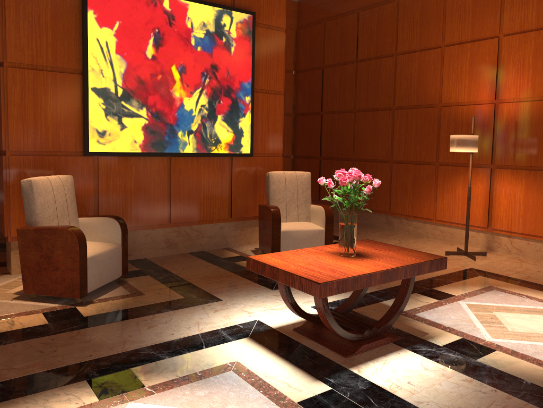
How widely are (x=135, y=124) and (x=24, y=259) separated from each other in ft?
5.86

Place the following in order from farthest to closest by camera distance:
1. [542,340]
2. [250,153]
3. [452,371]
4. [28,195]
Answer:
[250,153]
[28,195]
[542,340]
[452,371]

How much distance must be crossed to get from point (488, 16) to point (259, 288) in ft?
14.6

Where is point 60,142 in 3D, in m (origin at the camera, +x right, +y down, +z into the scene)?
(-2.05, -0.42, 4.56)

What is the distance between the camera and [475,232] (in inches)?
242

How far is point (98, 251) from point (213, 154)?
6.39 feet

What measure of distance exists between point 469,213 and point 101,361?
14.6ft

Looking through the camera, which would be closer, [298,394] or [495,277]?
[298,394]

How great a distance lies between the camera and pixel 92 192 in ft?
15.7

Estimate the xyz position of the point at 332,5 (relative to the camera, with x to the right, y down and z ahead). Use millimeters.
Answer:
(1051, -3102, 8131)

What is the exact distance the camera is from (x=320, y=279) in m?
2.60

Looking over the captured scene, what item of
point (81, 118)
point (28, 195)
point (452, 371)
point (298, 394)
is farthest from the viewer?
point (81, 118)

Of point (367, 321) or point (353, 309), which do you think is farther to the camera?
point (353, 309)

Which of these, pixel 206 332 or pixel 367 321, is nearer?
pixel 206 332

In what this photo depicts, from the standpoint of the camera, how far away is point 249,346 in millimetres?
2974

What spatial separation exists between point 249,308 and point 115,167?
223 cm

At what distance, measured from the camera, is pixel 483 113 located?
19.5ft

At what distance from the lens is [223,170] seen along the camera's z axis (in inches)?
223

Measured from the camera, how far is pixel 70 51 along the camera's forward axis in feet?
14.9

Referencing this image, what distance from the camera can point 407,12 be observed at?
6.83 meters

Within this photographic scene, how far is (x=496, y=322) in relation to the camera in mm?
3480

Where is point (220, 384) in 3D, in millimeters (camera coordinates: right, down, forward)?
(-271, 1054, 2492)

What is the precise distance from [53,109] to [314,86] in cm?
504
